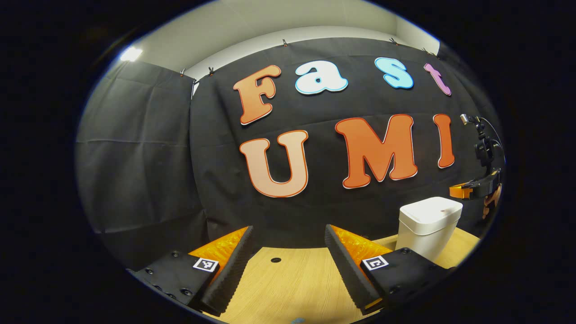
Prompt: How much distance separates the camera from point (x=209, y=104)?
Response: About 723 millimeters.

Prompt: Work out how far point (x=209, y=125) is from the camera's viewpoint.
Response: About 707 millimeters.

Prompt: Check: point (x=261, y=99) nearer than 400 millimeters to camera? Yes or no?
Response: No.

Prompt: Point (x=167, y=184) and point (x=391, y=176): which of them is farther from the lens?
Response: Point (x=167, y=184).

Prompt: If I'm looking through this camera, how far away is point (x=328, y=267)?
Response: About 416 millimeters.

Prompt: Where along the depth axis is point (x=338, y=104), counting from the camera?
Response: About 521 millimeters.

